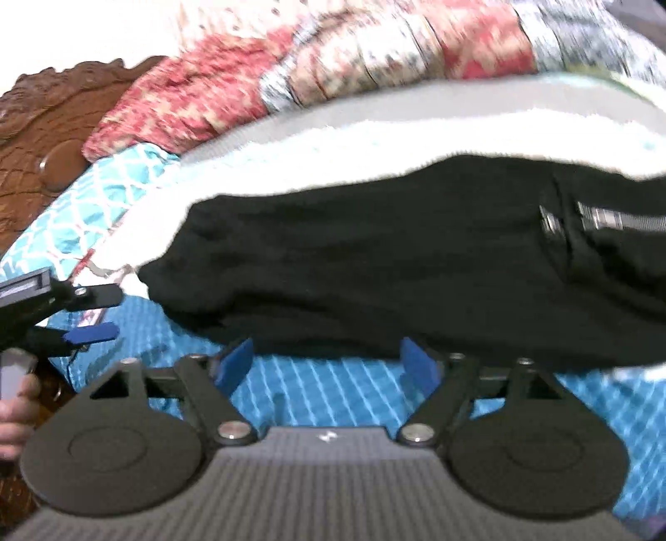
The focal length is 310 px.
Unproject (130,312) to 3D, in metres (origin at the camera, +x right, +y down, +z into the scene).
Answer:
(-0.232, 0.054, 0.317)

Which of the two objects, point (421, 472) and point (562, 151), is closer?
point (421, 472)

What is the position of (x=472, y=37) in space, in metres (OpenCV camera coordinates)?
(0.306, -0.479, 0.460)

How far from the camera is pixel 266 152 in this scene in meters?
0.550

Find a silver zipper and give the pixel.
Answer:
(616, 219)

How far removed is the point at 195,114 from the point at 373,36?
1.687ft

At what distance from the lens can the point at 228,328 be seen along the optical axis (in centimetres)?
23.5

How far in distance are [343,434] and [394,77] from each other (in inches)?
27.30

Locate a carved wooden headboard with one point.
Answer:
(50, 142)

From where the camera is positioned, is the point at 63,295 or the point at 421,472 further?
the point at 63,295

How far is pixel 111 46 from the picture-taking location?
0.801 metres

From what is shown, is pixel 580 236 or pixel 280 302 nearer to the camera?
pixel 580 236

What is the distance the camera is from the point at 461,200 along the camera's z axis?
245 millimetres

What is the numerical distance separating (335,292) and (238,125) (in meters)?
0.666

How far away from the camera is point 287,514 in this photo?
0.036 m

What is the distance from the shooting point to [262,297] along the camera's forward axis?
230 millimetres

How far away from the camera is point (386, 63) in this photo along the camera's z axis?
0.547 m

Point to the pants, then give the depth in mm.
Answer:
(396,258), 225 mm

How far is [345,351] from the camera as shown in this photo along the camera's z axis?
0.195 meters

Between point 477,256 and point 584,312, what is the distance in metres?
0.088
